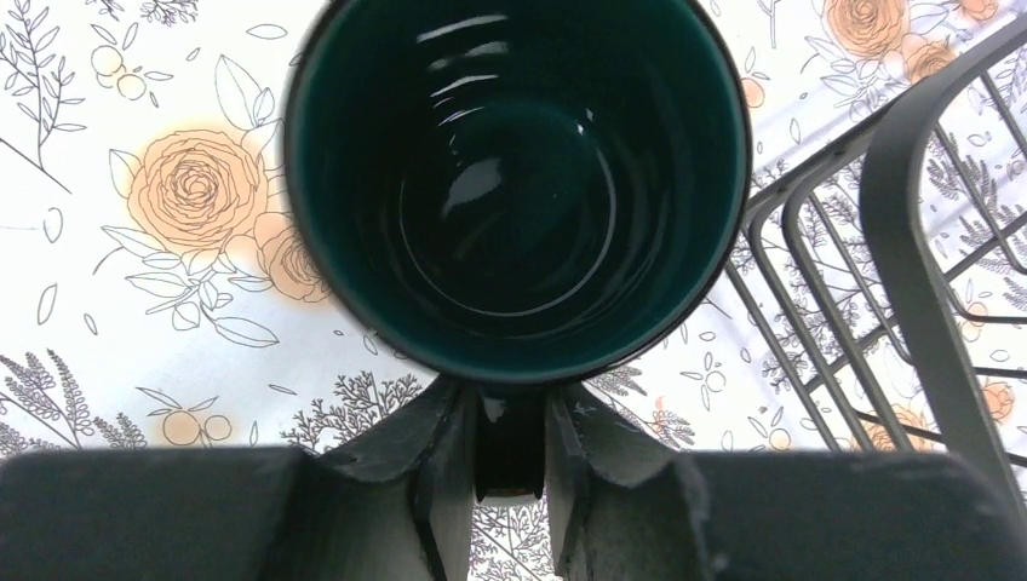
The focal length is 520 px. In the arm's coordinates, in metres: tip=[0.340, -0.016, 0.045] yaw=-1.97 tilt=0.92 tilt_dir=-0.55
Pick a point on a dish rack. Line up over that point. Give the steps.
Dish rack: at (900, 136)
Going straight down, the gripper lands at: (489, 351)
Error right in the picture ≈ 0.051 m
Error up in the picture ≈ 0.043 m
Picture right, in the arm's axes = (cos(yaw), sin(yaw)) = (cos(-1.97), sin(-1.97)) = (-0.389, -0.921)
Picture up, in the arm's axes = (-sin(yaw), cos(yaw)) = (0.921, -0.389)
Move = error right × picture right + error up × picture up = 0.051 × (-0.389, -0.921) + 0.043 × (0.921, -0.389) = (0.020, -0.064) m
New position = tip + move = (0.340, -0.016) + (0.020, -0.064) = (0.360, -0.080) m
Distance to move = √(0.020² + (-0.064)²) = 0.067 m
Lined up already (within 0.02 m)? 0.067 ≥ 0.02, so no
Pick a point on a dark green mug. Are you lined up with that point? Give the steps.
Dark green mug: at (518, 130)
Going straight down, the gripper lands at: (489, 351)
Error right in the picture ≈ 0.000 m
Error up in the picture ≈ 0.062 m
Picture right, in the arm's axes = (cos(yaw), sin(yaw)) = (cos(-1.97), sin(-1.97)) = (-0.389, -0.921)
Picture up, in the arm's axes = (-sin(yaw), cos(yaw)) = (0.921, -0.389)
Move = error right × picture right + error up × picture up = 0.000 × (-0.389, -0.921) + 0.062 × (0.921, -0.389) = (0.057, -0.024) m
New position = tip + move = (0.340, -0.016) + (0.057, -0.024) = (0.397, -0.040) m
Distance to move = √(0.057² + (-0.024)²) = 0.062 m
Lined up (within 0.02 m)? 0.062 ≥ 0.02, so no
